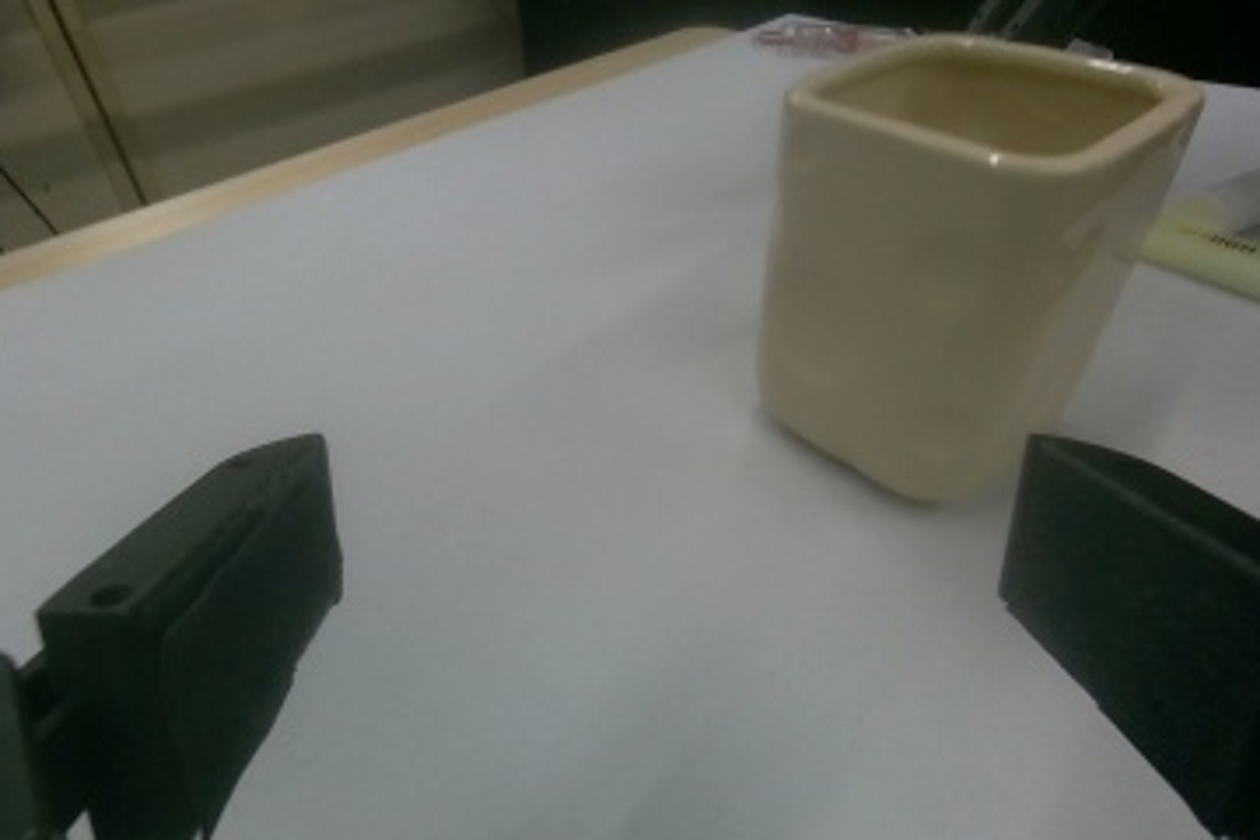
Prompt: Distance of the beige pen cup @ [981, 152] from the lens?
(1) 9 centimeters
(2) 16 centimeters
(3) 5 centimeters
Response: 2

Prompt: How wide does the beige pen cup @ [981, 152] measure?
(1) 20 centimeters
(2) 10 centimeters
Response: 2

